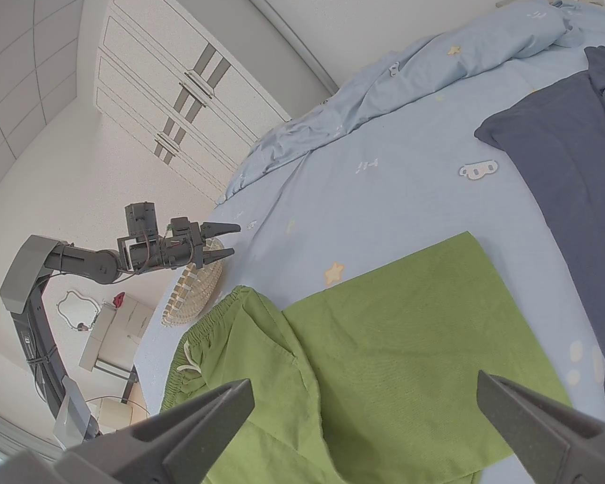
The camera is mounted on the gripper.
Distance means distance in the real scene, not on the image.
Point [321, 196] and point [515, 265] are 39.4 centimeters apart.
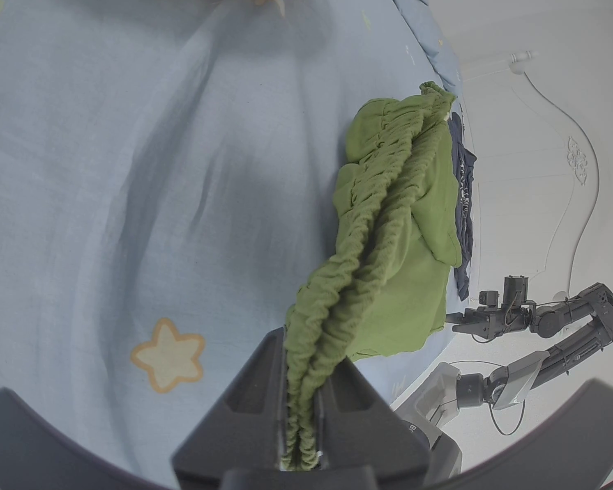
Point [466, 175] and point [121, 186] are 96.3 centimeters apart.
